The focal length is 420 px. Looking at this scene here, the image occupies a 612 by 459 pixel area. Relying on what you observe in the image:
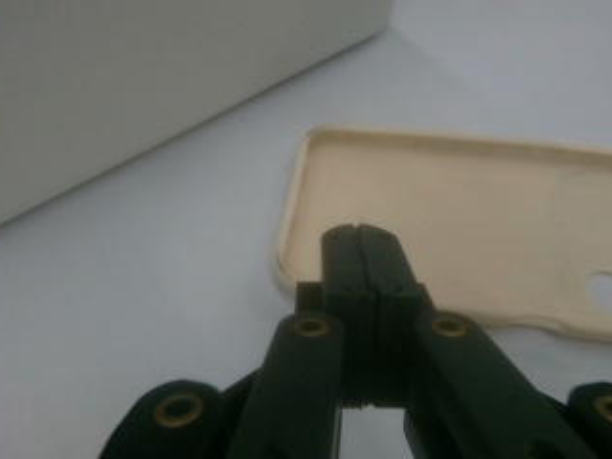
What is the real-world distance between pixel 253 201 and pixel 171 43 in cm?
7.1

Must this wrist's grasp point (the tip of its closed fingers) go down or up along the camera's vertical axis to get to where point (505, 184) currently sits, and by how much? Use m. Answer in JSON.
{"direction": "up", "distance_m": 0.026}

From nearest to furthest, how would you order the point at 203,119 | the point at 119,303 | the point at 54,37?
the point at 54,37 → the point at 119,303 → the point at 203,119

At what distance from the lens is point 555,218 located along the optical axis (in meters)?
0.170

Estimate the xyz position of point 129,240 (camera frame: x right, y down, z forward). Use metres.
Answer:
(-0.077, 0.005, 0.182)

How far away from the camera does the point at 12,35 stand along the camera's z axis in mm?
129

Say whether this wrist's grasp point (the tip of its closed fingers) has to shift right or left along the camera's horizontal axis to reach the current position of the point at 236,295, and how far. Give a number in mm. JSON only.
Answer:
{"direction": "left", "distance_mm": 40}

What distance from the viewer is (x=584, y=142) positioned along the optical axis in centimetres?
18.7

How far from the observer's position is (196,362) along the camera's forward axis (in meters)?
0.156

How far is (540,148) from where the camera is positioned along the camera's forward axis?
18.4 centimetres

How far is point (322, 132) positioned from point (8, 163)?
12.8cm

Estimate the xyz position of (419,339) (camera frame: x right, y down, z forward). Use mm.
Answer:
(19, 19, 70)

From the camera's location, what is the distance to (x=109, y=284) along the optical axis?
174mm

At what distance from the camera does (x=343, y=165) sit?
0.192 metres

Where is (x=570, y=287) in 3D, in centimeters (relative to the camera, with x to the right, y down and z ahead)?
(10.2, 2.2, 15.6)

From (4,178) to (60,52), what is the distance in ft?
0.192

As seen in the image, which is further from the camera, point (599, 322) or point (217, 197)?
point (217, 197)

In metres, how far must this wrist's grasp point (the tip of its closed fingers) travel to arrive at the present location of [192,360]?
0.082

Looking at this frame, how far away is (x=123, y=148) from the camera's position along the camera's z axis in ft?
0.602

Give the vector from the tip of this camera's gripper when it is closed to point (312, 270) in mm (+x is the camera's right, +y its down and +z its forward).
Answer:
(-9, 10, 57)

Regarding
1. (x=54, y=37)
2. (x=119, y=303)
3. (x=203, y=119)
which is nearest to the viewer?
(x=54, y=37)

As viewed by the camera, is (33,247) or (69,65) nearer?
(69,65)

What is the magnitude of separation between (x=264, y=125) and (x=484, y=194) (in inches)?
4.26

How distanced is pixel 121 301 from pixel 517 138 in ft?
0.607

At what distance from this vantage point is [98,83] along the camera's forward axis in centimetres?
15.6

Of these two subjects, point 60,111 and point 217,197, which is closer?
point 60,111

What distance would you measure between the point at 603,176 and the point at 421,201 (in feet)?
0.264
